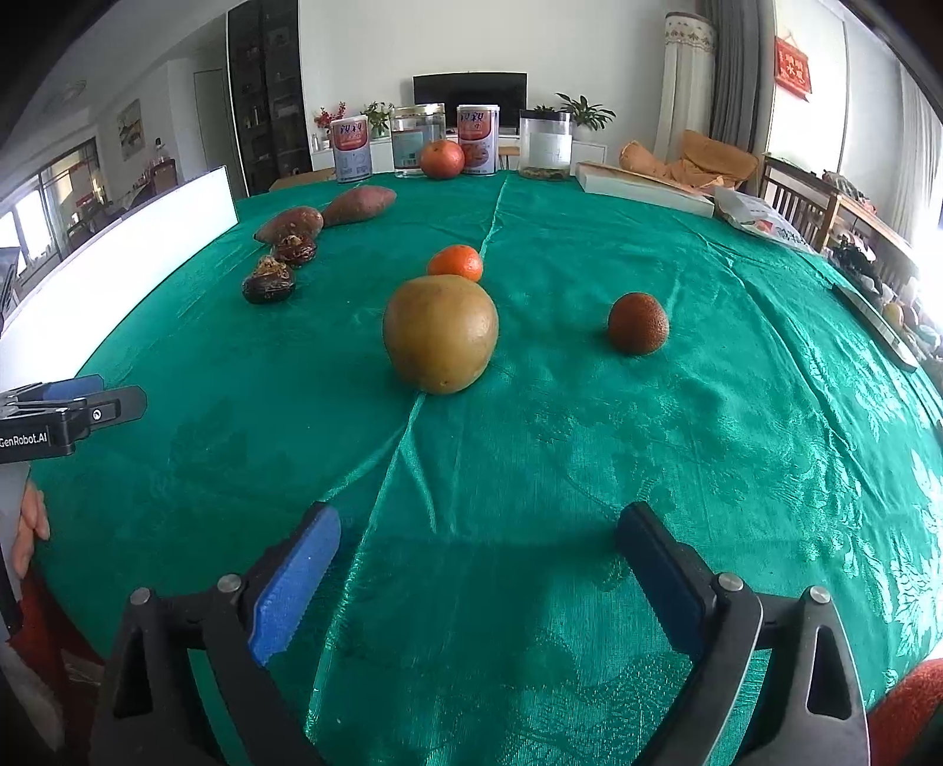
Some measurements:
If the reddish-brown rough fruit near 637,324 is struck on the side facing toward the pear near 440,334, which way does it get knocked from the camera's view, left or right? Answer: right
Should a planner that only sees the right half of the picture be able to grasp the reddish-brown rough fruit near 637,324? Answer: yes
